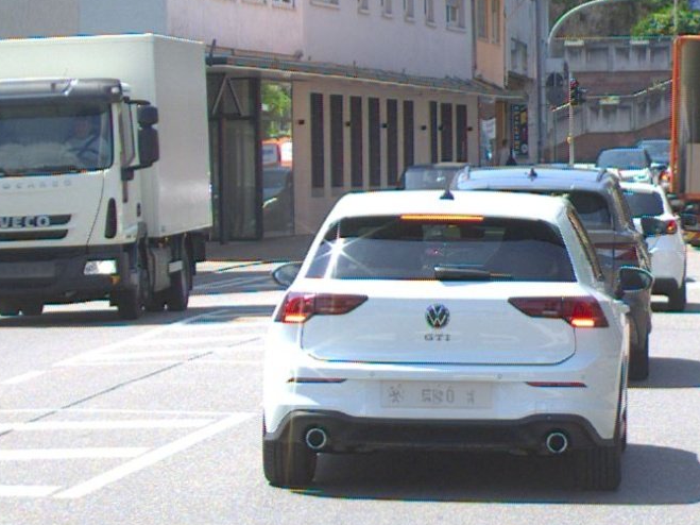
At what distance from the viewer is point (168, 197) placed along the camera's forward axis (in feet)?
130

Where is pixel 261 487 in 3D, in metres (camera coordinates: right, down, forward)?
(-0.42, 1.06, 17.40)

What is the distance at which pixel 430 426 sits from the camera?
17.0 meters

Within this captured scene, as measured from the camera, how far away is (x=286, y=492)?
17.4 m

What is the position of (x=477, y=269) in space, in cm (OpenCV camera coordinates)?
(60, 3, 1704)

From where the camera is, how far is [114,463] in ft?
60.8

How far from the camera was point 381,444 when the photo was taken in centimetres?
1705

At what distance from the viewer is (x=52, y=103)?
39.0 metres

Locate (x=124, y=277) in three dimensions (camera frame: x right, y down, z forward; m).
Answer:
(-2.37, 0.16, 38.41)

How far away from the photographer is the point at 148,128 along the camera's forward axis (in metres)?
38.6

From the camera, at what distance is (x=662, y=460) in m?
19.6

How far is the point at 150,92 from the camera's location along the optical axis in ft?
127
